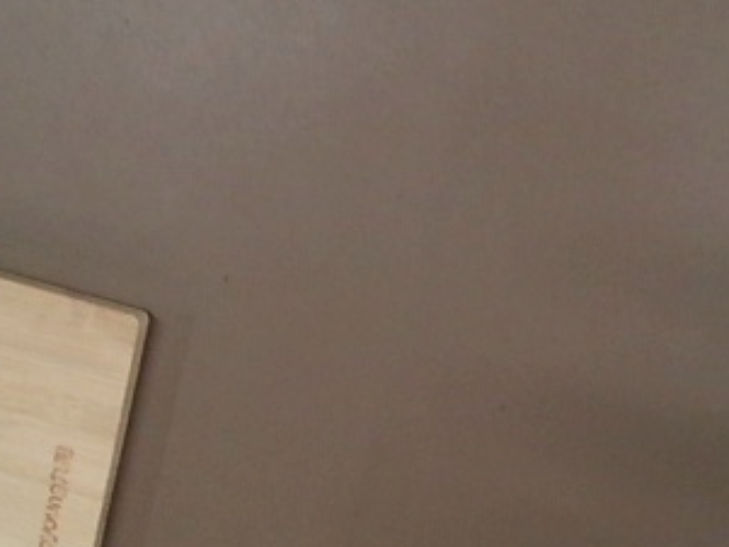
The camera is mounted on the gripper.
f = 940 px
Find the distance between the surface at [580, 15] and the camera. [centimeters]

47.9 centimeters or so.

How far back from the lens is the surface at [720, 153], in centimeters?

About 48.0 centimeters from the camera.

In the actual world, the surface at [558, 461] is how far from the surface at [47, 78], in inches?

I'd say 13.7 inches.

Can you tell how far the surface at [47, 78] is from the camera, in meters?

Roughly 0.519 meters from the viewpoint.

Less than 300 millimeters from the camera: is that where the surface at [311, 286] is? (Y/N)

N

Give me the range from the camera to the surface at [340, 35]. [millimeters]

The depth is 496 millimeters.

